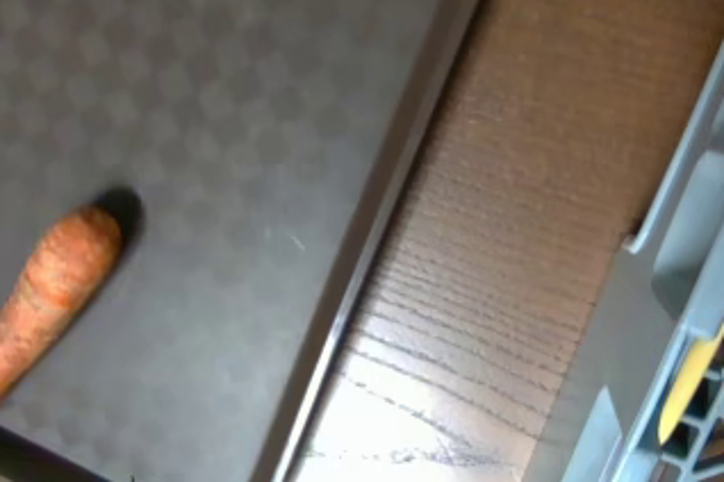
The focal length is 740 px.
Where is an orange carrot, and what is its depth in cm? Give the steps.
Pixel: (71, 262)
Edge pixels: (5, 307), (52, 343)
Apparent span = √((52 - 5)² + (343 - 307)²) = 59 px
True span ≈ 2.3 cm
Depth = focal length · true span / apparent span = 740 · 2.3 / 59 = 28.8 cm
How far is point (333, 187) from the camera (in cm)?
27.3
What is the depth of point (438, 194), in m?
0.270
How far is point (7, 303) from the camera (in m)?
0.286
